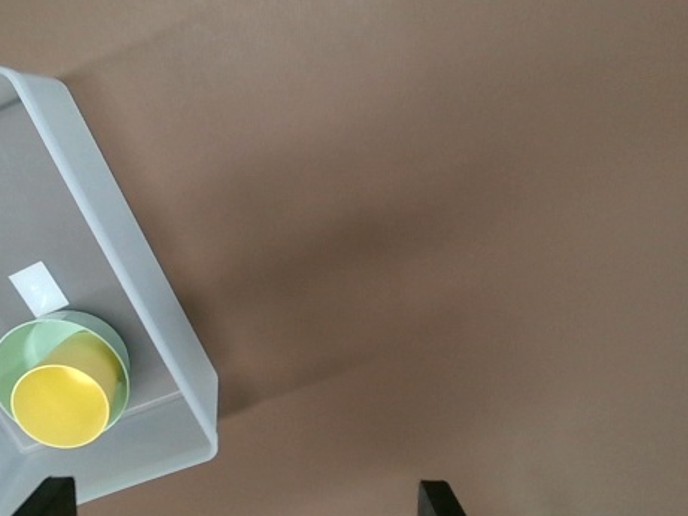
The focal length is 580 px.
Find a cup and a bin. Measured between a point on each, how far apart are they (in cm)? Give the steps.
Cup: at (61, 404), depth ≈ 44.4 cm
Bin: at (127, 257), depth ≈ 43.2 cm
Difference across the image ≈ 12.6 cm
Depth difference = 44.4 − 43.2 = 1.2 cm
Total distance = √(difference across the image² + depth difference²) = √(12.6² + 1.2²) = 12.7 cm
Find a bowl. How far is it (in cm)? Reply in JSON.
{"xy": [24, 349], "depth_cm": 51.5}
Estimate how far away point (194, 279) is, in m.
0.51
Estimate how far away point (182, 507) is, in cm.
60.3
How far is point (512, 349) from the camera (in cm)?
54.0
